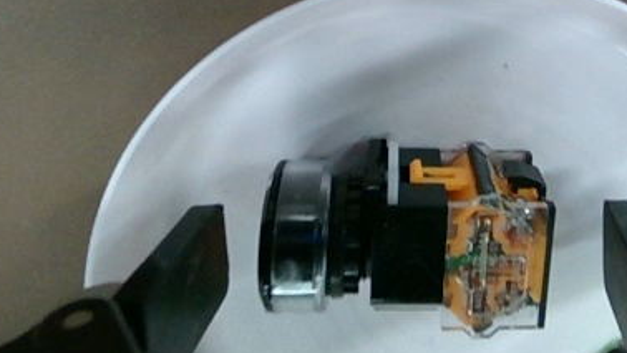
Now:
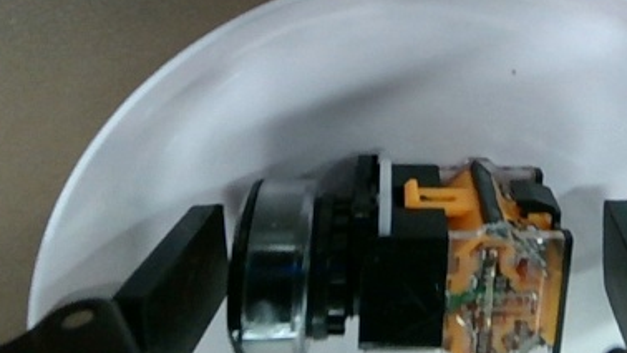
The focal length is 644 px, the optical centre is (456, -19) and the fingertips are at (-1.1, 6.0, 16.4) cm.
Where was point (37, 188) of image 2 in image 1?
[89, 169]
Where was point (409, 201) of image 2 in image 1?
[413, 177]
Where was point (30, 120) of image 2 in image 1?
[83, 109]
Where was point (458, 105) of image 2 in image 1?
[458, 93]
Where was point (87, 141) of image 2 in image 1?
[134, 128]
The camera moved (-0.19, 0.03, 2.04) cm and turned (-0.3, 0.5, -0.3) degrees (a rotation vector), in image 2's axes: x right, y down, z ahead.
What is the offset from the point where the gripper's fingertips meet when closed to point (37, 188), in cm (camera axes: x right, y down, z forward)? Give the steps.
Same point in image 1: (89, 169)
Lens distortion: small
Without the rotation = (89, 169) rotated by (0.3, -0.5, 0.3) degrees = (81, 164)
Shift in x = 81 - 37 = 44 px
Pixels from centre = 81 - 456 = -375 px
Depth = (focal length · move right - pixels from centre · move ahead) / shift = (644 · (-0.19) - (-375) · 2.04) / 44 = (-122.36 - (-765)) / 44 = 642.64 / 44 = 14.6 cm
Right of the camera = (x - centre x) · depth / focal length = (37 - 456) · 14.6 / 644 = -9.5 cm
Down from the camera = (y - centre y) · depth / focal length = (188 - (-19)) · 14.6 / 644 = 4.7 cm
Offset = (right, down, depth) - fingertips = (-9.5, 4.7, 14.6) - (-1.1, 6.0, 16.4) = (-8.4, -1.3, -1.8) cm
If I closed now, would that point be between the fingertips? no
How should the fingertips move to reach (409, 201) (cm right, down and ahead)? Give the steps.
Same point in image 1: (413, 177)
Lens distortion: small
Without the rotation = (413, 177) rotated by (0.3, -0.5, 0.3) degrees = (406, 173)
Shift in y = 173 - 201 = -28 px
Pixels from centre = 173 - (-19) = 192 px
Depth = (focal length · move down - pixels from centre · move ahead) / shift = (644 · 0.03 - 192 · 2.04) / (-28) = (19.32 - 391.68) / (-28) = -372.36 / (-28) = 13.3 cm
Right of the camera = (x - centre x) · depth / focal length = (409 - 456) · 13.3 / 644 = -1.0 cm
Down from the camera = (y - centre y) · depth / focal length = (201 - (-19)) · 13.3 / 644 = 4.5 cm
Offset = (right, down, depth) - fingertips = (-1.0, 4.5, 13.3) - (-1.1, 6.0, 16.4) = (0.1, -1.5, -3.1) cm
If I closed now, would that point be between the fingertips? maybe
